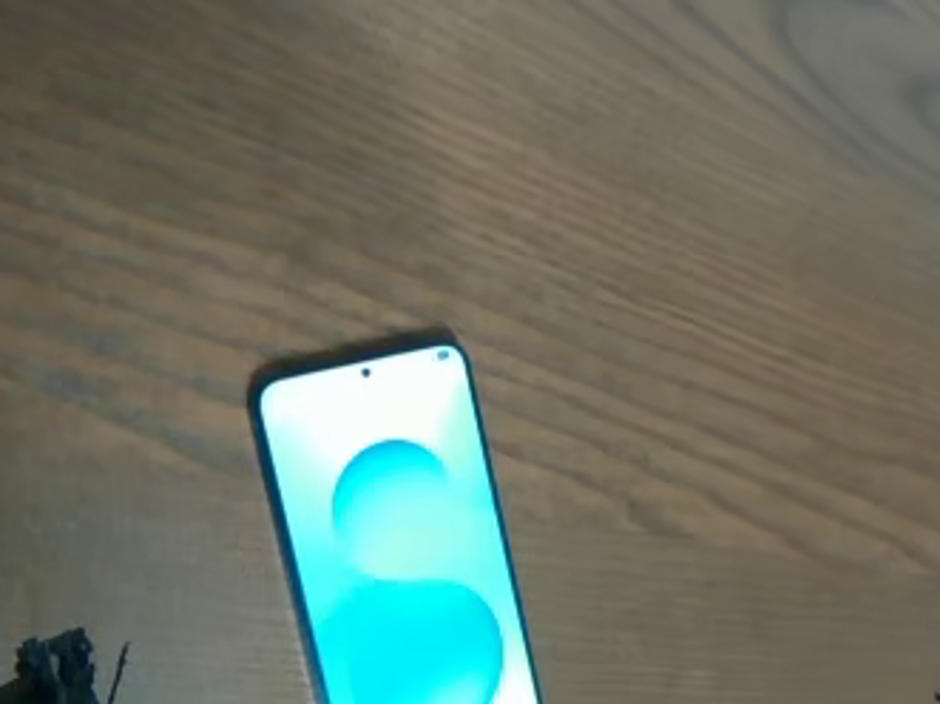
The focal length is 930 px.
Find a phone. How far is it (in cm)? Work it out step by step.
Pixel: (370, 430)
Edge pixels: (299, 618), (512, 570)
Size in the image = √((512 - 299)² + (618 - 570)²) = 218 px
Physical size ≈ 7.4 cm
Depth = focal length · physical size / size in the image = 930 · 7.4 / 218 = 31.6 cm
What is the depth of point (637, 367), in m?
0.366
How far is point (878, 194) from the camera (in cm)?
45.8
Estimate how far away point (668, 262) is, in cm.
37.8
